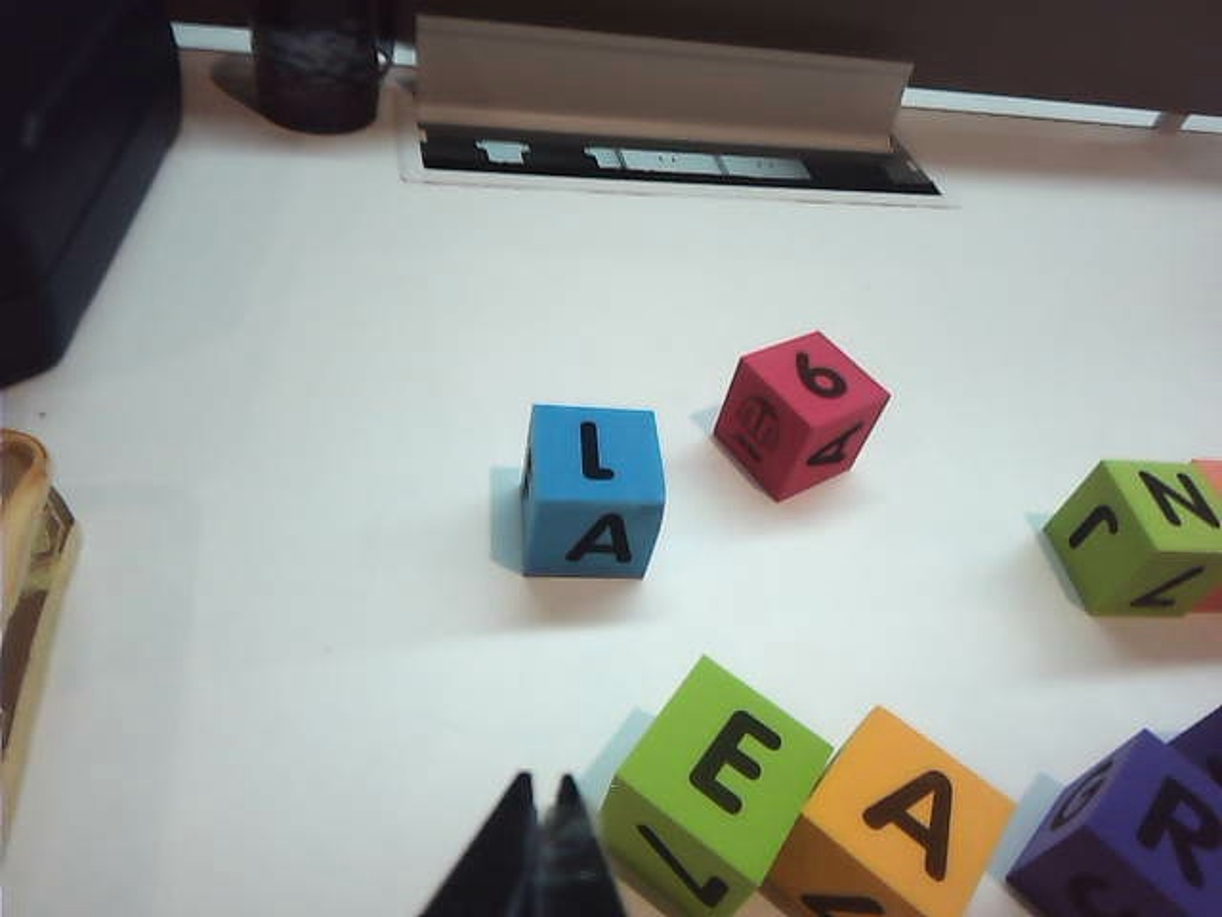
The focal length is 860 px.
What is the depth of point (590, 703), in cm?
31.8
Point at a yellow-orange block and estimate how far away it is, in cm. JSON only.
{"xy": [905, 828], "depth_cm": 25.3}
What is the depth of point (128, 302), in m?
0.418
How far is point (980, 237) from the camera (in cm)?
60.9
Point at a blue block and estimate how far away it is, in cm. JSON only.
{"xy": [594, 491], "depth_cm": 32.2}
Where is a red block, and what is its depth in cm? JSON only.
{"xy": [802, 415], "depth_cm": 37.2}
